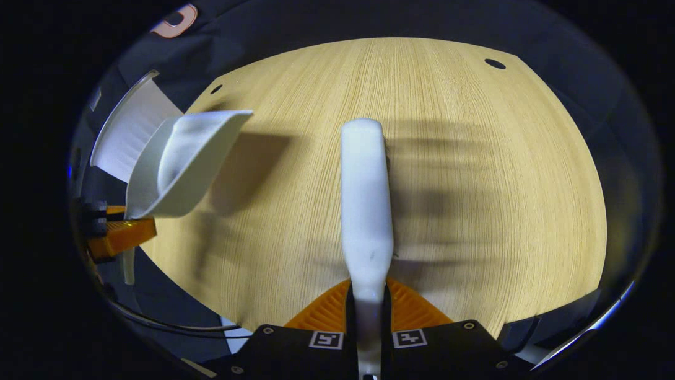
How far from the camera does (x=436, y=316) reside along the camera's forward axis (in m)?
0.074

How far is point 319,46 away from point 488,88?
0.343m

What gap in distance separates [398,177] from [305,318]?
0.496 ft

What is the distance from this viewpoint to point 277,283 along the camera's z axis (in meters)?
0.176

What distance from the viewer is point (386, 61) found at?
24.5 centimetres

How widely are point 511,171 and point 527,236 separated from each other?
0.079m

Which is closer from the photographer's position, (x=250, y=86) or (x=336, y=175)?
(x=336, y=175)

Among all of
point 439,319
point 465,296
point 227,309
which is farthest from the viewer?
point 227,309

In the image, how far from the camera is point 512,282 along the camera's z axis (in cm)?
11.2

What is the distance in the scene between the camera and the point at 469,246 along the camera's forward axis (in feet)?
0.451

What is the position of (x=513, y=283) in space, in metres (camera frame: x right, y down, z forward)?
(0.164, 0.103, 0.111)

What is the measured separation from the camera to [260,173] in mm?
229

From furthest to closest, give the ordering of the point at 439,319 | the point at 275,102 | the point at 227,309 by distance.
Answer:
1. the point at 275,102
2. the point at 227,309
3. the point at 439,319

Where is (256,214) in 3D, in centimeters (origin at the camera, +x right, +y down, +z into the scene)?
(-9.2, 3.0, 21.1)

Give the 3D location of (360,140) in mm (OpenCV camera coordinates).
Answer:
(16, -39, 134)

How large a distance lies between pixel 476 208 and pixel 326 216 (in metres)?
0.142

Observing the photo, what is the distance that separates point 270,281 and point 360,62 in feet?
1.193

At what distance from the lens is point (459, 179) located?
0.522 ft

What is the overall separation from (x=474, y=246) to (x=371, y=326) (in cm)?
11.5

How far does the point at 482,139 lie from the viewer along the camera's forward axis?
0.165 m

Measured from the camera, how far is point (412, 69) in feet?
0.743

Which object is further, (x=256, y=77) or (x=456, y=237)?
(x=256, y=77)
